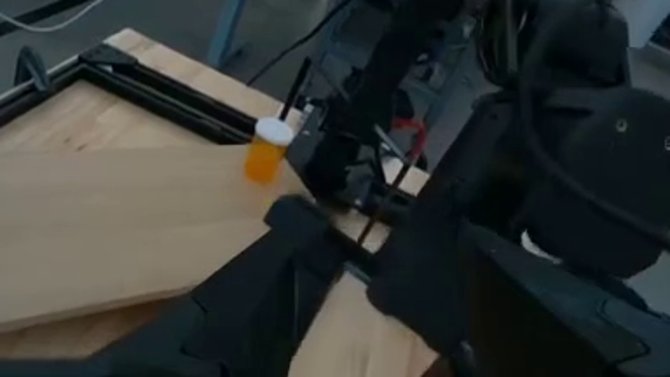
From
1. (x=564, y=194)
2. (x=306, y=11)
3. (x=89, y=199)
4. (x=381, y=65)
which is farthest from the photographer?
(x=306, y=11)

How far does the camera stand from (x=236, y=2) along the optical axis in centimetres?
244.2

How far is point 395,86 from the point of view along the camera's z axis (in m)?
0.653

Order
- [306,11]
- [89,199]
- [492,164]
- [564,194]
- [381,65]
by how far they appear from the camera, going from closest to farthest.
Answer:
[564,194] → [492,164] → [89,199] → [381,65] → [306,11]

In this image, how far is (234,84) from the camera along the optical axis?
908 millimetres

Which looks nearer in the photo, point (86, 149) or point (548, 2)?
point (548, 2)

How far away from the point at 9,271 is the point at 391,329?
0.388 meters

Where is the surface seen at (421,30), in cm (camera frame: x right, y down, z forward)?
(9.0, -16.5, 58.3)

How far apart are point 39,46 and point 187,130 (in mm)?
1837

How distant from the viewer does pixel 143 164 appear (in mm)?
617

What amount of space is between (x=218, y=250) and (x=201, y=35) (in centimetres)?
248.2

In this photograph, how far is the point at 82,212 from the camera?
0.533 m

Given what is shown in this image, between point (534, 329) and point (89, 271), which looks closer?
point (534, 329)

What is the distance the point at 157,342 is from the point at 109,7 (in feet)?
9.784

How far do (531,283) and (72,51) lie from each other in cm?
254.9

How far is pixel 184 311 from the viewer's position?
0.230 ft

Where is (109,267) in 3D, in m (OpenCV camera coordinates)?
(-0.198, 0.069, 0.498)

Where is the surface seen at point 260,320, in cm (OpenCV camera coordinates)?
(-1.0, 1.7, 7.3)

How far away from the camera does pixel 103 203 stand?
1.811 ft

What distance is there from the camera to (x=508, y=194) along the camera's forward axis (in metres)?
0.269

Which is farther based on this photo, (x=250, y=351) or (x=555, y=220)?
(x=555, y=220)

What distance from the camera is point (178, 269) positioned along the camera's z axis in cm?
52.7

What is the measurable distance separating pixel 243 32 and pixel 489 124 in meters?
2.872
